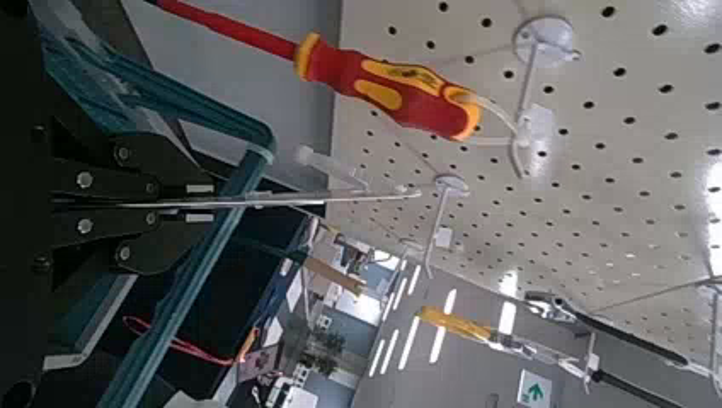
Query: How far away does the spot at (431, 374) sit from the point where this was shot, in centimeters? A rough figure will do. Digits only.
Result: 427
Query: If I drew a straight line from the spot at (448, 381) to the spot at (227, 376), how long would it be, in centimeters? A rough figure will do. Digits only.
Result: 310
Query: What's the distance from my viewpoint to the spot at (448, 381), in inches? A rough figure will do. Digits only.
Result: 155
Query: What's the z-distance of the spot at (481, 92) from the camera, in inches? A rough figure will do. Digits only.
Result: 11
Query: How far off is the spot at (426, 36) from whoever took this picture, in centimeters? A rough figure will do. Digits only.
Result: 25
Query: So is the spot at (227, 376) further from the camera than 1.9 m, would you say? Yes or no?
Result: No
